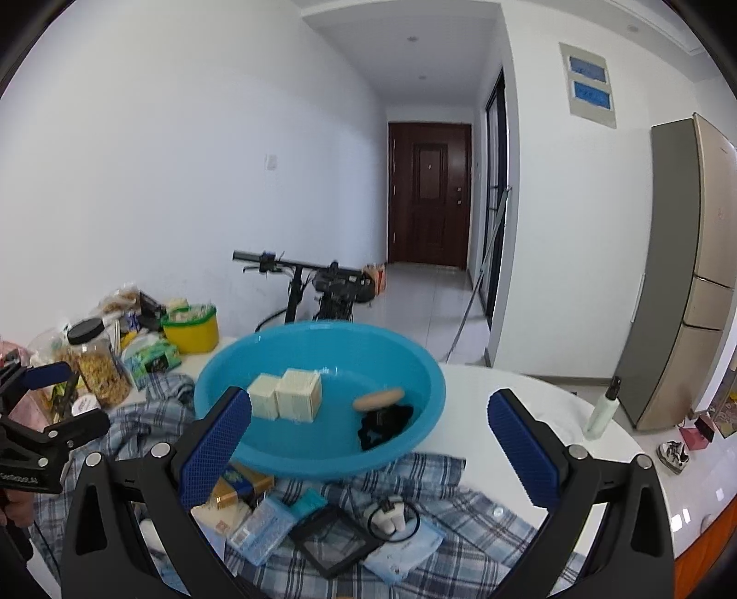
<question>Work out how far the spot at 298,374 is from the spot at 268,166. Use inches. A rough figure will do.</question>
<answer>49</answer>
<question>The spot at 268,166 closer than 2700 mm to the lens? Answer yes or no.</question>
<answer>yes</answer>
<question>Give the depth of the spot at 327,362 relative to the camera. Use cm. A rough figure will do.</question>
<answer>52</answer>
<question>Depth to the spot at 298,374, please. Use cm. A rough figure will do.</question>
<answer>43</answer>
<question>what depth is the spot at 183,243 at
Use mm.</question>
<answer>851</answer>
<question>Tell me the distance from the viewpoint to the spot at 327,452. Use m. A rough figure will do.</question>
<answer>0.35</answer>
